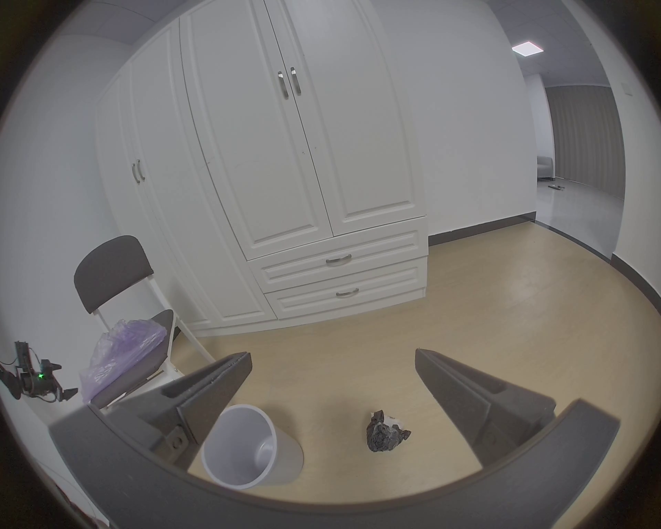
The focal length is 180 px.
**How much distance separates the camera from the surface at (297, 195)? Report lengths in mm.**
631 millimetres

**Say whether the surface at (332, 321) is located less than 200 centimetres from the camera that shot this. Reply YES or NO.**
YES

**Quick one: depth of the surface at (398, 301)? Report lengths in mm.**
881 millimetres

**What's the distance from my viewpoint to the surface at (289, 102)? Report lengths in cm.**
47.2 centimetres

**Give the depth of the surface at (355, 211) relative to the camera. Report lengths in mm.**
664 millimetres

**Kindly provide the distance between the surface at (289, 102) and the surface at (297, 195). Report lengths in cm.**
33.8 centimetres

